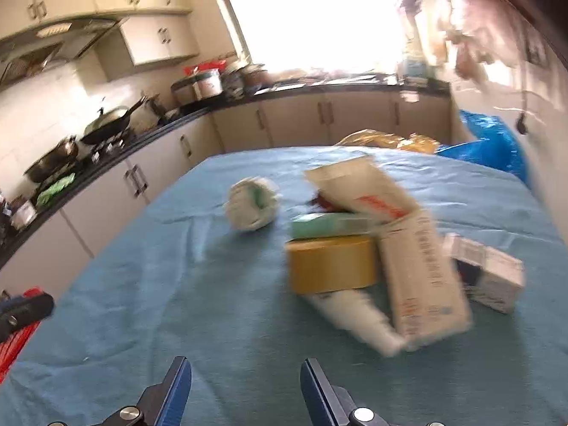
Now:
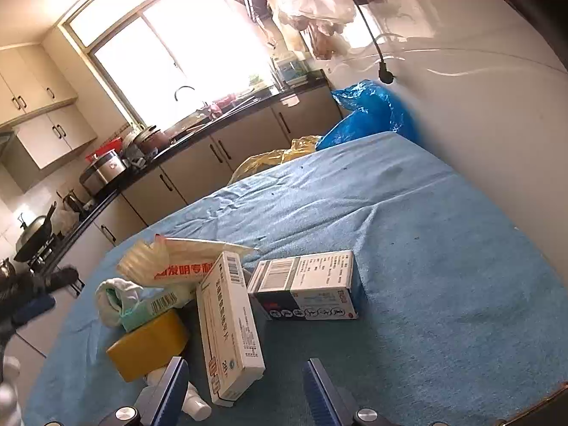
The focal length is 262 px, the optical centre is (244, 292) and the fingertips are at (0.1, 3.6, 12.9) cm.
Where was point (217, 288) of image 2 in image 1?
[418, 237]
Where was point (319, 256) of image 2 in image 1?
[499, 253]
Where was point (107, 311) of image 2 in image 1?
[242, 211]
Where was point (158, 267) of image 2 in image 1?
[367, 189]
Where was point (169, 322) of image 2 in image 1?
[365, 248]
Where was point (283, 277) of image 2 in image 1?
[477, 256]
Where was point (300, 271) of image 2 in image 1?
[488, 257]
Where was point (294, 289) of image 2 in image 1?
[487, 269]
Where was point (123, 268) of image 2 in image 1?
[330, 174]
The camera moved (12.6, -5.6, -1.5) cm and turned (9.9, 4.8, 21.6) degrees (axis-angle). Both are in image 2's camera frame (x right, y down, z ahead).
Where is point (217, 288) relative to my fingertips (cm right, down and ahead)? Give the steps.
Match in image 1: (418, 237)
Lens distortion: too large to triangulate
Estimated depth ~ 20.6 cm
Right of the camera = (x - centre x) * depth / focal length = (217 - 244) * 20.6 / 262 = -2.1 cm
Down from the camera = (y - centre y) * depth / focal length = (288 - 292) * 20.6 / 262 = -0.3 cm
From the fingertips = (right, down, depth) - fingertips = (-2.1, -0.3, 20.6) - (0.1, 3.6, 12.9) = (-2.2, -3.9, 7.7) cm
Between the fingers? no
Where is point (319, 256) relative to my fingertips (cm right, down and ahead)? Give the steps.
Match in image 1: (499, 253)
Lens distortion: too large to triangulate
Estimated depth ~ 18.0 cm
Right of the camera ~ 5.4 cm
Down from the camera ~ -2.6 cm
From the fingertips = (right, down, depth) - fingertips = (5.4, -2.6, 18.0) - (0.1, 3.6, 12.9) = (5.3, -6.2, 5.1) cm
Between the fingers? no
